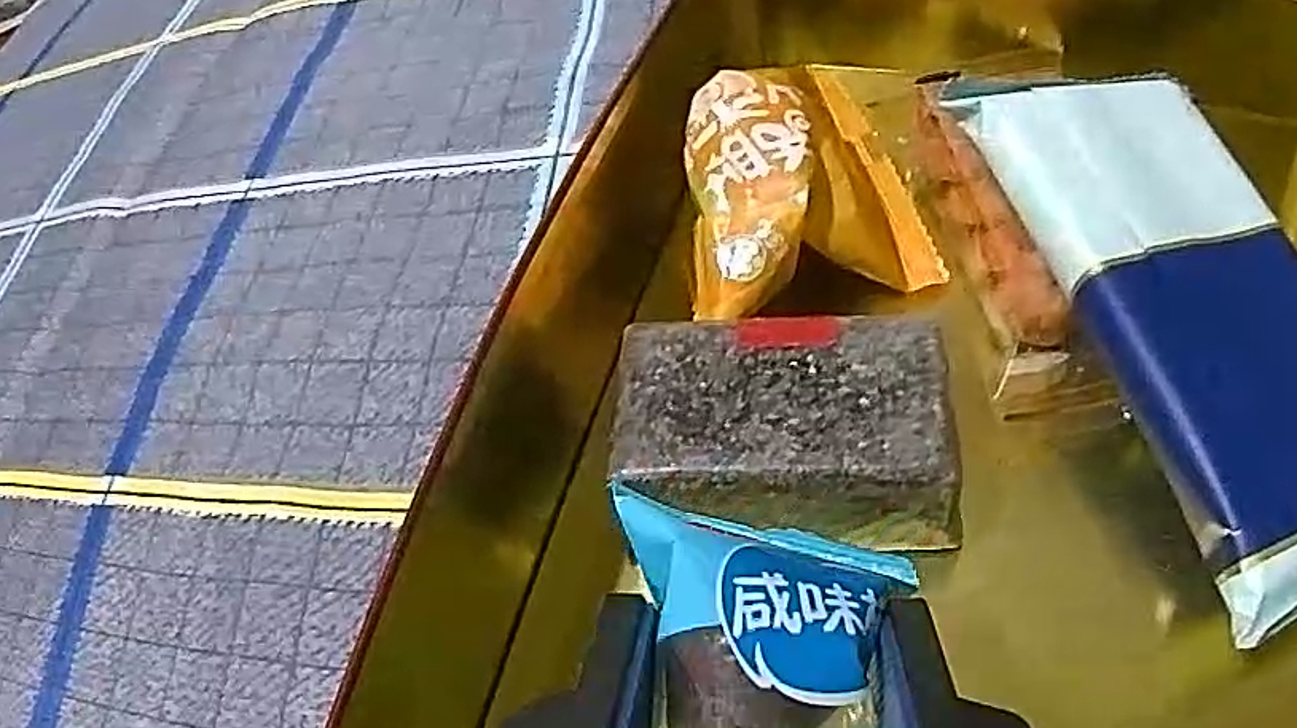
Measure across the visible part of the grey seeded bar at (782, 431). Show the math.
Physical size ≈ 5.7 cm
Edge pixels: (614, 431), (953, 431)
Size in pixels = 953 - 614 = 339 px
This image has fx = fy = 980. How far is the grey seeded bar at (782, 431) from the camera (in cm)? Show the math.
Depth = focal length · physical size / size in pixels = 980 · 5.7 / 339 = 16.5 cm
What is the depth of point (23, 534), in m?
0.200
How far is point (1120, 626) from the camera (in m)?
0.164
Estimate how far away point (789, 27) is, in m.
0.251
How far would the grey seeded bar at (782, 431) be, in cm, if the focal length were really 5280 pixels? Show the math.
Depth = focal length · physical size / size in pixels = 5280 · 5.7 / 339 = 88.8 cm
